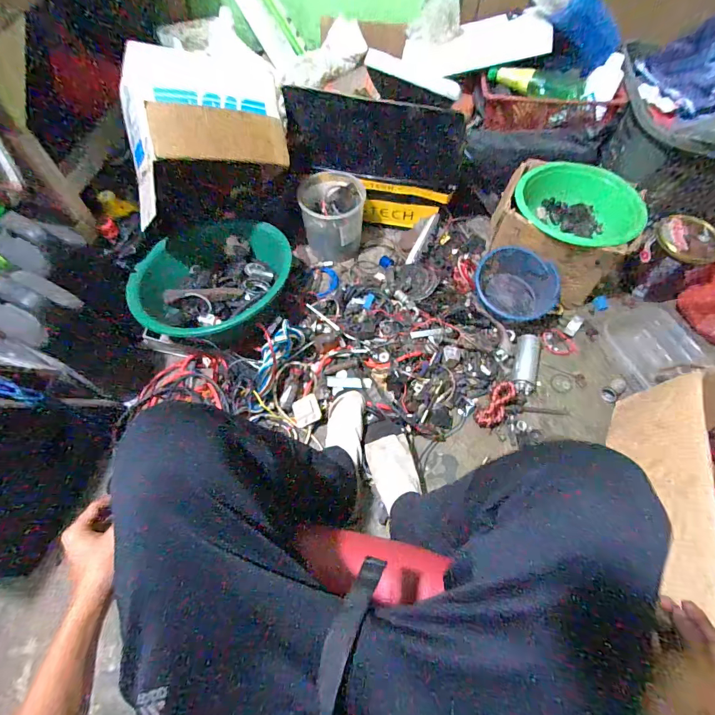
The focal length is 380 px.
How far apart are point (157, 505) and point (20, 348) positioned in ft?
1.649

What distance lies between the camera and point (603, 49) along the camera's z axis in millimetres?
867

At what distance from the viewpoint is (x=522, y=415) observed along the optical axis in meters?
0.829

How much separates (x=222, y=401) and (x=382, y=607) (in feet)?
1.753

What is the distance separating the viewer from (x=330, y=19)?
1.008 m

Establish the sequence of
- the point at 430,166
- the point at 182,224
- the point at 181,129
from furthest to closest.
1. the point at 430,166
2. the point at 182,224
3. the point at 181,129

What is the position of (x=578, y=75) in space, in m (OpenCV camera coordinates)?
(0.521, -0.664, 0.892)

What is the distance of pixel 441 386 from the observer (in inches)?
32.73

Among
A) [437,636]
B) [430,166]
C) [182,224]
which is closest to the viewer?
[437,636]

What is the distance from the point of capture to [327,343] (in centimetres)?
88.1

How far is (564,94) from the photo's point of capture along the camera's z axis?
0.917m

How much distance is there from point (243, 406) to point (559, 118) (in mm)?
1031

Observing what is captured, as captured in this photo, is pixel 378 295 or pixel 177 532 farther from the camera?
pixel 378 295

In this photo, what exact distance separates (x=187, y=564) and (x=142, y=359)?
635mm

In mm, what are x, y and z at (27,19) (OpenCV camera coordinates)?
(-533, -546, 612)

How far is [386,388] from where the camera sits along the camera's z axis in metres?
0.813

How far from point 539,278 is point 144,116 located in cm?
88.6

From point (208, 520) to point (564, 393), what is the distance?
30.56 inches

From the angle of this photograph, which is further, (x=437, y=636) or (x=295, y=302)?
(x=295, y=302)

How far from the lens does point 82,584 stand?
1.420ft

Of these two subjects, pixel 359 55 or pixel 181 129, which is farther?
pixel 359 55

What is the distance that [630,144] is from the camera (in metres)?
0.906

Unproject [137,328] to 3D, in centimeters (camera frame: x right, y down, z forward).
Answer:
(-50.4, -6.6, 86.8)
